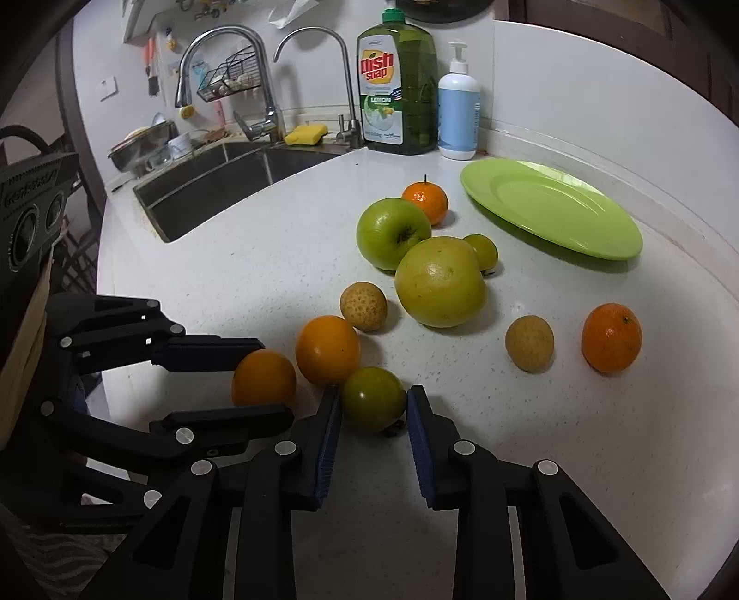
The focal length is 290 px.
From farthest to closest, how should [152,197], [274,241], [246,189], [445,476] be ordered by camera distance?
[152,197], [246,189], [274,241], [445,476]

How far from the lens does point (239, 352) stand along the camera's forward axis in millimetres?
130

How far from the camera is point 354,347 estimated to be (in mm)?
132

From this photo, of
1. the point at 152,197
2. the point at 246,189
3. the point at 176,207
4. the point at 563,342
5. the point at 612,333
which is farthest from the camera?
the point at 152,197

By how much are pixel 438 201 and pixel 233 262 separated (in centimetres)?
18.2

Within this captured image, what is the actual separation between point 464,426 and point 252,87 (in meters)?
0.951

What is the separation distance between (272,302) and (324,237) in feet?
0.266

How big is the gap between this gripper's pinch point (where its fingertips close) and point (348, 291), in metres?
0.060

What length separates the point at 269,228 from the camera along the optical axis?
0.258m

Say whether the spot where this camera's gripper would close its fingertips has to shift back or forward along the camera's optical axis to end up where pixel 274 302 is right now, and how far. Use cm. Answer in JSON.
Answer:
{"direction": "forward", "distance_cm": 5.9}

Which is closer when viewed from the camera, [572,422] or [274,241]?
[572,422]

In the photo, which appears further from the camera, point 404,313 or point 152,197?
point 152,197

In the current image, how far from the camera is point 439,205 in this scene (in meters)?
0.217

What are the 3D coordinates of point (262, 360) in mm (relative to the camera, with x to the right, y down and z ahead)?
(-51, 20, 123)

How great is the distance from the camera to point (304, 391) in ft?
0.470

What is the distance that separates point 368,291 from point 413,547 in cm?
13.0

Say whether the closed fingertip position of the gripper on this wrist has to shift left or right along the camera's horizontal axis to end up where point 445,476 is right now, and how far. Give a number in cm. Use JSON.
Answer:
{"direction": "right", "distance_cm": 1.9}

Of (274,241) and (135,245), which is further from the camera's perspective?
(135,245)

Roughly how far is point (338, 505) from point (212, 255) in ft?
0.793

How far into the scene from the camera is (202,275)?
0.220 metres

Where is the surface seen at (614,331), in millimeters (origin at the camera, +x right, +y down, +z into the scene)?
(132, 8, 115)

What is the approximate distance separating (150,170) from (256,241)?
0.949 meters

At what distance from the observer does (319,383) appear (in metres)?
0.130

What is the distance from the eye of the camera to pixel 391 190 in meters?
0.293

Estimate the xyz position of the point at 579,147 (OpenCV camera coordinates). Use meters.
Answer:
(0.307, -0.254, 0.283)

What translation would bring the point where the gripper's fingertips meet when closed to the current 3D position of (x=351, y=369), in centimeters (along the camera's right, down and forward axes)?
(-1.1, -1.2, 0.0)

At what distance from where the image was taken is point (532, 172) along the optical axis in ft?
0.995
